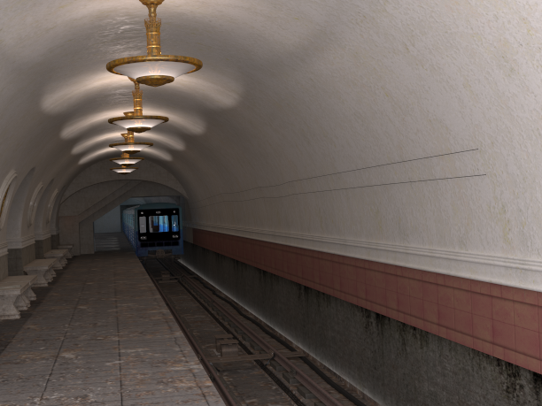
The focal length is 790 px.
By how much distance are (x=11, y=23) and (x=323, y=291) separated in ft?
23.6

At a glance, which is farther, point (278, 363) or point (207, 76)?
point (278, 363)

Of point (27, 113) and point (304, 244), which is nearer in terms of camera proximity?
point (27, 113)

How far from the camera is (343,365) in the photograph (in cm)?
1235

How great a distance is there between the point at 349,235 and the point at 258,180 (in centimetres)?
572

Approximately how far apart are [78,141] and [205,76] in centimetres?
889

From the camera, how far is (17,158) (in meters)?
14.4

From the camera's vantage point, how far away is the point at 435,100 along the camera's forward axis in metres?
7.29

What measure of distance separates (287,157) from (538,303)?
7403mm

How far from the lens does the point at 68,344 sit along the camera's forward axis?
34.2 ft

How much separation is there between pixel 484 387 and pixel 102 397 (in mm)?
3667

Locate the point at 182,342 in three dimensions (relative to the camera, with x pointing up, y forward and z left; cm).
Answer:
(-184, 1026, 116)

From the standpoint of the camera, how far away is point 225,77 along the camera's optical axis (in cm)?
1193

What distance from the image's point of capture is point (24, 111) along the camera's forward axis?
11.6 meters

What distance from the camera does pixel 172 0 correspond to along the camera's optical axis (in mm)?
8399

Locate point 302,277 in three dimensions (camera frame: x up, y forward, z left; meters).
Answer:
(-1.35, 14.32, -0.57)

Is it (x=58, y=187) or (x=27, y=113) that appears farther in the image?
(x=58, y=187)

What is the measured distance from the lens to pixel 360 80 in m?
8.47

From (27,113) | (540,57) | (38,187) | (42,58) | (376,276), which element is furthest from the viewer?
(38,187)

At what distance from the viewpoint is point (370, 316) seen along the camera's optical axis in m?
10.9

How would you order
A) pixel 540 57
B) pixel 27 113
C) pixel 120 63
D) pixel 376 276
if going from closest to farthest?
pixel 540 57 < pixel 120 63 < pixel 376 276 < pixel 27 113

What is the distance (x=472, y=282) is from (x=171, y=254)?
97.9 feet

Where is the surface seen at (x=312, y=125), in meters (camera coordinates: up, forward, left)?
(1.09, 11.07, -0.57)
